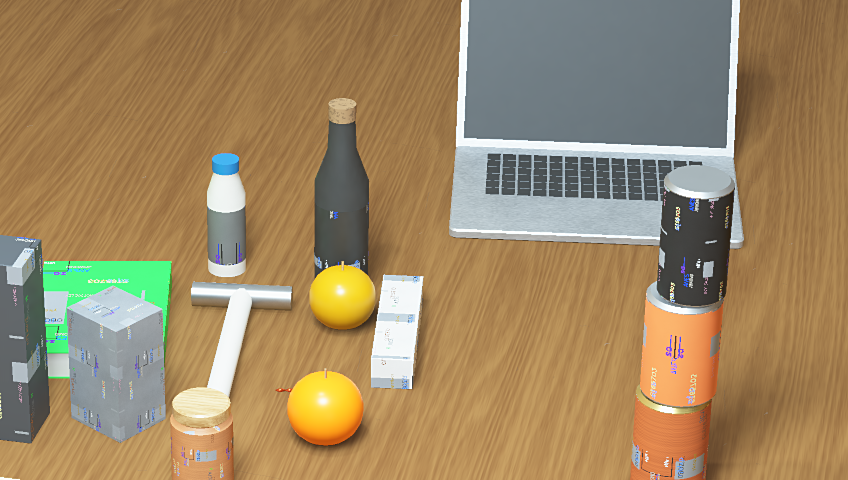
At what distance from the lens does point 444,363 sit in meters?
2.858

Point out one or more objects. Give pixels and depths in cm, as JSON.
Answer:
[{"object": "box", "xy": [116, 363], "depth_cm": 265.9}, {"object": "can", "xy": [680, 352], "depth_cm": 253.9}]

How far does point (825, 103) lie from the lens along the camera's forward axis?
3477mm

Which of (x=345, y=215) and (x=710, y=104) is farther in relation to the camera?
(x=710, y=104)

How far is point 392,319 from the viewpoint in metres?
2.867

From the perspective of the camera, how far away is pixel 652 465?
260.5cm

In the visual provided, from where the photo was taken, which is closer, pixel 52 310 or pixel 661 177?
pixel 52 310

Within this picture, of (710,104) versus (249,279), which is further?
(710,104)

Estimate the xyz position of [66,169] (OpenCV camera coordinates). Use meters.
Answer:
(-0.435, -0.086, 3.257)

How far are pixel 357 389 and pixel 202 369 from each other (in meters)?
0.219

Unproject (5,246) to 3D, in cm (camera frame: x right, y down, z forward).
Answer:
(-41.3, 0.6, 264.2)

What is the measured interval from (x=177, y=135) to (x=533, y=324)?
0.635m

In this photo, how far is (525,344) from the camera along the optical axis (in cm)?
289.8

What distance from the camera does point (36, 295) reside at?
266.1 centimetres

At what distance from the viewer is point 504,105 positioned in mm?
3310

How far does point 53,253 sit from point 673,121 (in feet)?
2.583

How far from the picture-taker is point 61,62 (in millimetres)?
3542

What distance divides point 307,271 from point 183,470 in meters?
0.500
